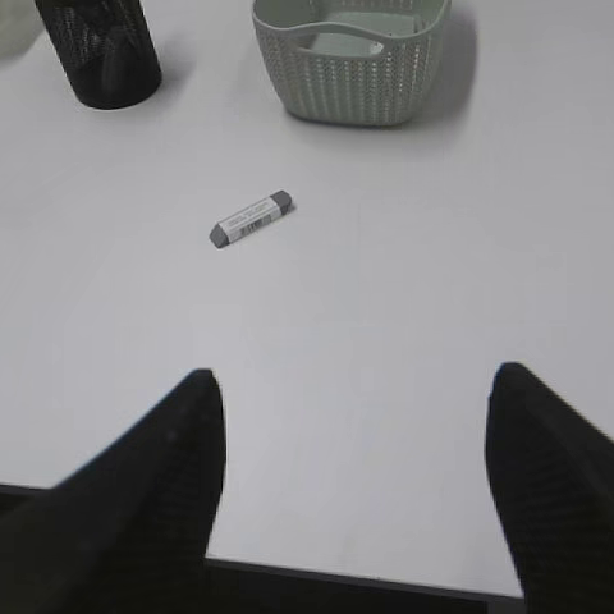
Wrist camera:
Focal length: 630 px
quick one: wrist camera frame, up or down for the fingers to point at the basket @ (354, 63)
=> Up
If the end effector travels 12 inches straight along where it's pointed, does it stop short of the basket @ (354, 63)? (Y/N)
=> Y
